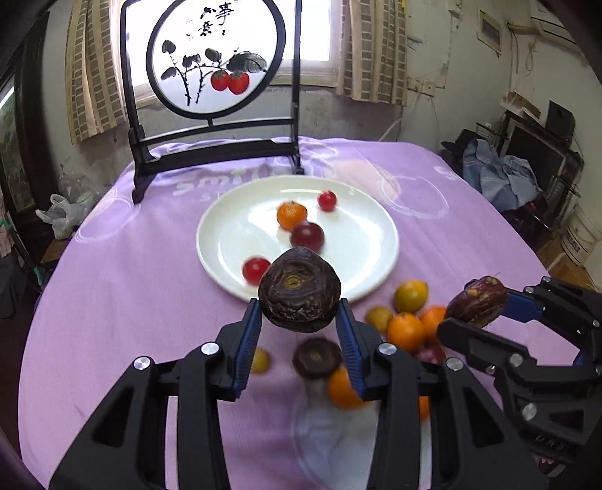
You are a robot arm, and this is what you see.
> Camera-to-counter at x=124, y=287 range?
235 mm
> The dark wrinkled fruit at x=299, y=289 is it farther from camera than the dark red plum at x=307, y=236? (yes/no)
no
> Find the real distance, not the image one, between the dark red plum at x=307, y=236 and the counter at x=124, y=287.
243 mm
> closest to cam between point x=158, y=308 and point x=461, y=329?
point x=461, y=329
